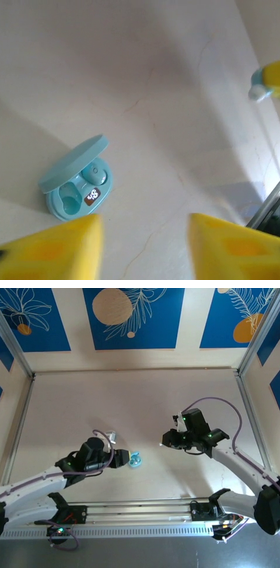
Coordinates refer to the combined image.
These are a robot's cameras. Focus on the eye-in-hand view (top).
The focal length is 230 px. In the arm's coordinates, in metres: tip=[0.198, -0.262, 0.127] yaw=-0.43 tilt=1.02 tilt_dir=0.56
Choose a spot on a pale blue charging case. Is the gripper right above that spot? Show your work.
Pale blue charging case: at (77, 186)
Spot straight below the gripper: (45, 224)
Offset right in the image ≈ 0.015 m
Offset up in the image ≈ 0.028 m
Image right, in the arm's axes = (cos(yaw), sin(yaw)) = (cos(-0.43), sin(-0.43)) = (0.909, -0.417)
Image up, in the arm's axes = (-sin(yaw), cos(yaw)) = (0.417, 0.909)
Move = offset right × image right + offset up × image up = 0.015 × (0.909, -0.417) + 0.028 × (0.417, 0.909) = (0.025, 0.019) m
New position = tip + move = (0.198, -0.262) + (0.025, 0.019) = (0.223, -0.243) m
Distance to move = √(0.025² + 0.019²) = 0.031 m
Lined up (within 0.02 m)? 0.031 ≥ 0.02, so no
